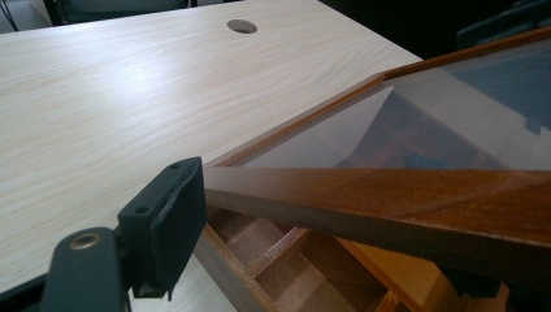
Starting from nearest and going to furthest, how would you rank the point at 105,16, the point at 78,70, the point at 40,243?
the point at 40,243 < the point at 78,70 < the point at 105,16

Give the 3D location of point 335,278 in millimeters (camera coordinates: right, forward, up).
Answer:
(43, 199, -87)

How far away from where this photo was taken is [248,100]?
33.8cm

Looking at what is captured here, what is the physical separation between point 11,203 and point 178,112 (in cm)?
15.5

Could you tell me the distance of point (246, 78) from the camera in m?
0.37

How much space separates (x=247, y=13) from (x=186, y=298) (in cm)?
46.7

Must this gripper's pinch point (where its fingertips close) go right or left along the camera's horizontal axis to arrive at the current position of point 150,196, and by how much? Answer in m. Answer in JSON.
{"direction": "left", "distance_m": 0.042}

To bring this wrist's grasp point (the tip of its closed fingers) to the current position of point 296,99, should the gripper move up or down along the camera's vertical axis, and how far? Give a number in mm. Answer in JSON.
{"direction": "up", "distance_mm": 80}

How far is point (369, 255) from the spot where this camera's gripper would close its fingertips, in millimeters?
152

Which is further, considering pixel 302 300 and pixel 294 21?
pixel 294 21

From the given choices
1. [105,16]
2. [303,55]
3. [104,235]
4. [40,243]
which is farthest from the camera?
[105,16]

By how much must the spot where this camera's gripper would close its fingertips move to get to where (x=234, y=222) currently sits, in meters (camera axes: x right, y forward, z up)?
(-0.043, 0.112, -0.046)

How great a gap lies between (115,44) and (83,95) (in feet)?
0.35

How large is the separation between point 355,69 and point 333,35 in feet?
0.36

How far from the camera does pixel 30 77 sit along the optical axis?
11.49 inches

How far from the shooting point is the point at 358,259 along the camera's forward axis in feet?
0.56

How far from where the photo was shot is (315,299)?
19.7cm

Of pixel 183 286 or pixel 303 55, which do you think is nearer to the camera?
pixel 183 286

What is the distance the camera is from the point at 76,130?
259 mm

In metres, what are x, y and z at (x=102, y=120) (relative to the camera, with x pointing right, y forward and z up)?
(-0.169, 0.273, 0.035)

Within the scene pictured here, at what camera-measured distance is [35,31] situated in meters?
0.34

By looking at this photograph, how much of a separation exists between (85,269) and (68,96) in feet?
0.98

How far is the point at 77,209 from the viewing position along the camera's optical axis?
8.31 inches

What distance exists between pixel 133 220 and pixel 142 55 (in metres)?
0.35

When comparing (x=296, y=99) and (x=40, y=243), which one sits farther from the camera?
(x=296, y=99)

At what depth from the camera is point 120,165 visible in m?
0.24

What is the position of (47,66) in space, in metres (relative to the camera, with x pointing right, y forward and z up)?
(-0.251, 0.308, 0.098)
